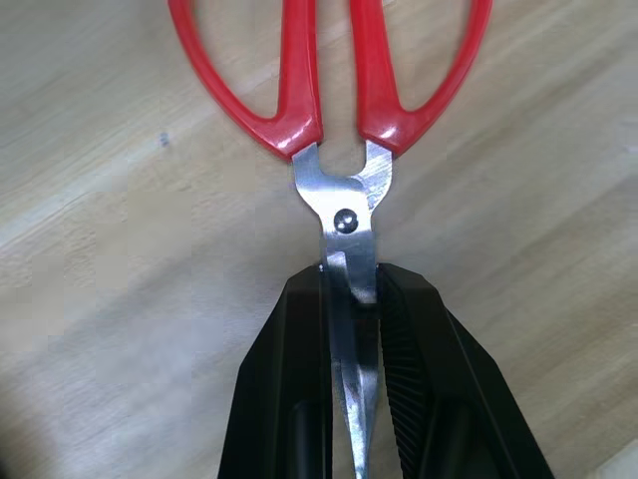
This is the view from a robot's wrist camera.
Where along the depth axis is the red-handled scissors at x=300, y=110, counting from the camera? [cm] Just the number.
9.7

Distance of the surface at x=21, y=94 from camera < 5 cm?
No

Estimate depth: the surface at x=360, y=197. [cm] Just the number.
9.7

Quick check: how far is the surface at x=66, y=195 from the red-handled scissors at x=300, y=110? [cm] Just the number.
6.5

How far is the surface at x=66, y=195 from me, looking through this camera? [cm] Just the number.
10.2

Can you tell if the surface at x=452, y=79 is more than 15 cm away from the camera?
No

